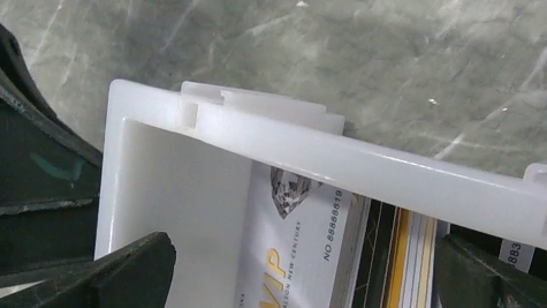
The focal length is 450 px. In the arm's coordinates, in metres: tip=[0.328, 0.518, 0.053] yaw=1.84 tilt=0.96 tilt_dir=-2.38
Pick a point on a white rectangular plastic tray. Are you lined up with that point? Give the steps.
White rectangular plastic tray: pixel (181, 149)
Going straight down, the gripper lands at: (364, 223)
Error right in the picture ≈ -0.028 m
Error up in the picture ≈ 0.030 m
Picture right, in the arm's axes = (cos(yaw), sin(yaw)) = (cos(1.84), sin(1.84)) = (-0.266, 0.964)
Picture up, in the arm's axes = (-sin(yaw), cos(yaw)) = (-0.964, -0.266)
Move = error right × picture right + error up × picture up = -0.028 × (-0.266, 0.964) + 0.030 × (-0.964, -0.266) = (-0.021, -0.035) m
Target = tip + move = (0.328, 0.518) + (-0.021, -0.035) = (0.307, 0.483) m
Length of the move = √((-0.021)² + (-0.035)²) = 0.041 m
Lined up (within 0.02 m)? 0.041 ≥ 0.02, so no
